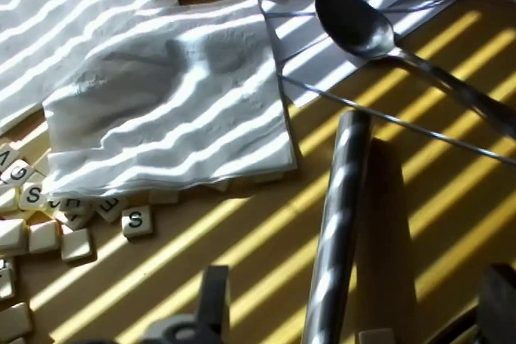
- Suppose a robot drags the white terry cloth located at (x=168, y=119) a little to the right. Relative to the image, is that away from the centre or toward the centre?
- Toward the centre.
- Suppose a camera move to centre the white terry cloth located at (x=168, y=119) is too large. Which side of centre will the white terry cloth located at (x=168, y=119) end up on, left or right?
- Right.
